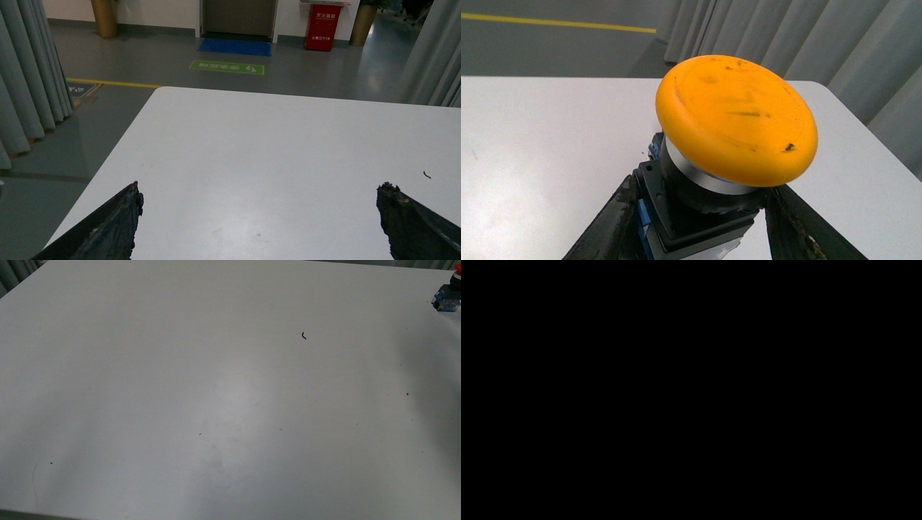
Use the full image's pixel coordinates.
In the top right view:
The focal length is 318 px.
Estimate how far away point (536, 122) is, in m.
0.36
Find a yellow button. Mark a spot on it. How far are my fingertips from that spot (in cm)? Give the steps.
Where the fingertips would meet: at (692, 186), depth ≈ 10.0 cm
Yellow button: at (735, 115), depth ≈ 6.9 cm
Forward = object depth - fingertip depth = 6.9 - 10.0 = -3.1 cm
Right of the fingertips ≈ 0.7 cm
Down from the fingertips ≈ -2.2 cm
Distance = √(forward² + right² + down²) = √((-3.1)² + 0.7² + (-2.2)²) = 3.9 cm
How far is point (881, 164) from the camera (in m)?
0.48
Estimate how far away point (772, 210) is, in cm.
8.1
